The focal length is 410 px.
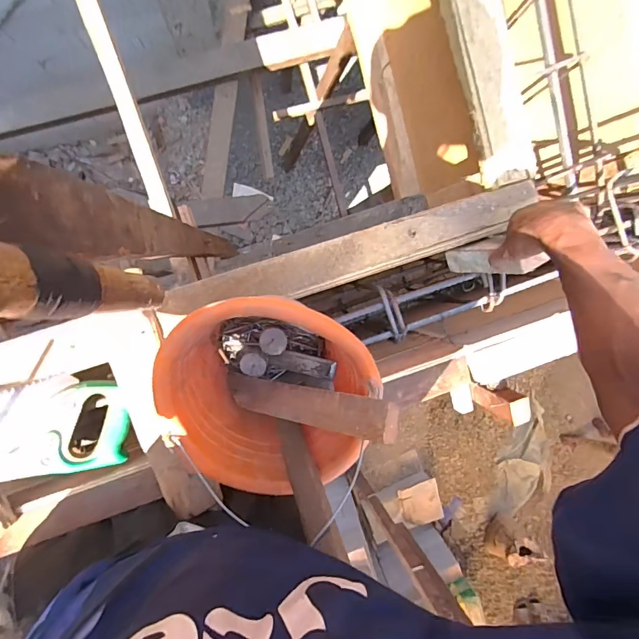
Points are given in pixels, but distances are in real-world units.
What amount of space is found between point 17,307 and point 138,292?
11.2 centimetres

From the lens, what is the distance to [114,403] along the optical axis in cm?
57.6

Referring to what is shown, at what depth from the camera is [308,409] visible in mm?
469

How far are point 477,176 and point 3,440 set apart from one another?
0.790 meters

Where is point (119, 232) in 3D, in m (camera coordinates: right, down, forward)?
(-0.178, -0.078, 0.367)

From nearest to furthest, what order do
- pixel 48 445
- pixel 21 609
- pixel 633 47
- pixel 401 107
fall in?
pixel 21 609 < pixel 48 445 < pixel 633 47 < pixel 401 107

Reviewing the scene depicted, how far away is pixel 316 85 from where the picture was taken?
1.931m

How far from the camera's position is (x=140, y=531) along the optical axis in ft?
1.677

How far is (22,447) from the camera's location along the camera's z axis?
0.542m

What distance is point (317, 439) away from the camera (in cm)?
55.1

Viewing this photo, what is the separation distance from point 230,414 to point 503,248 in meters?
0.412

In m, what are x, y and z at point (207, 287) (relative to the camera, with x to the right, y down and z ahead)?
(-0.159, -0.045, 0.585)

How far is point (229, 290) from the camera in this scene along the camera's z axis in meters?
0.591

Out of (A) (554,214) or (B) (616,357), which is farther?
(A) (554,214)

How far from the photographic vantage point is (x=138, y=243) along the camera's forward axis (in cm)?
42.6

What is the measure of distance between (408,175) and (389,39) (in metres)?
0.286

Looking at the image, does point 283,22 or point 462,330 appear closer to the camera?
point 462,330

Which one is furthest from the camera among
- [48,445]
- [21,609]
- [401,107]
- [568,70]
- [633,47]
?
[401,107]

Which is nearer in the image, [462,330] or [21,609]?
[21,609]

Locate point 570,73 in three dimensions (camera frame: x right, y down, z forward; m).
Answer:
(0.442, -0.432, 0.724)

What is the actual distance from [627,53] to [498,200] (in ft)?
1.017

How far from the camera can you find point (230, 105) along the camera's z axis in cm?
179.4

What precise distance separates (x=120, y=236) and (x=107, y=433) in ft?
1.109
